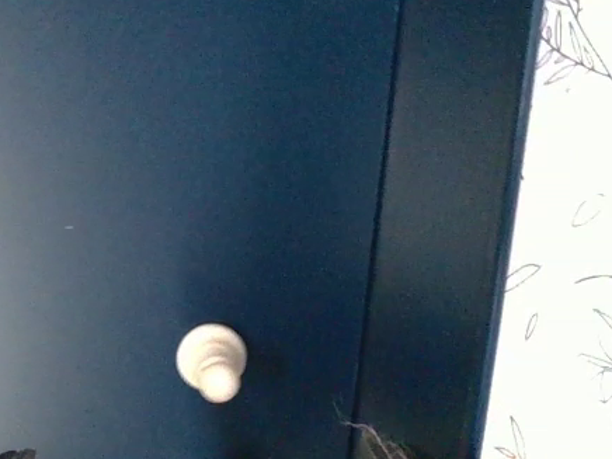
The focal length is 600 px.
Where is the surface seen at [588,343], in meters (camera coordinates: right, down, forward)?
(0.073, 0.030, 0.170)

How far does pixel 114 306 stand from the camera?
135 millimetres

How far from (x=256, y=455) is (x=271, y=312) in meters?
0.04

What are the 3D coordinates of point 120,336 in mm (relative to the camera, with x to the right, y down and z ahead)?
(-44, 25, 136)

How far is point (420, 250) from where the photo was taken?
12.5 cm

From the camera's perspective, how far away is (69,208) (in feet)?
0.43

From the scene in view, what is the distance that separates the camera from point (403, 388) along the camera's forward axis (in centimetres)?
12.6

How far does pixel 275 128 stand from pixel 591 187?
0.272 ft

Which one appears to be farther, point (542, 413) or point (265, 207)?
point (542, 413)

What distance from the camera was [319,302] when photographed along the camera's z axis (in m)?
0.15

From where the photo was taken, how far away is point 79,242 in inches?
5.19

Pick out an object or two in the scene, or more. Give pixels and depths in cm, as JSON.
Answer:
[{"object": "dark blue tray", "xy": [27, 207], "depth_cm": 12.8}]

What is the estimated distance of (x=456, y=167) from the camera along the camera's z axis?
113 millimetres

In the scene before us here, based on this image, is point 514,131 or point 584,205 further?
point 584,205

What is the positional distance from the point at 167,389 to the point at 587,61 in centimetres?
13.0

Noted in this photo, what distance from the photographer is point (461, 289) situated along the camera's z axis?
0.11m

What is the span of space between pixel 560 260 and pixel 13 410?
0.463ft
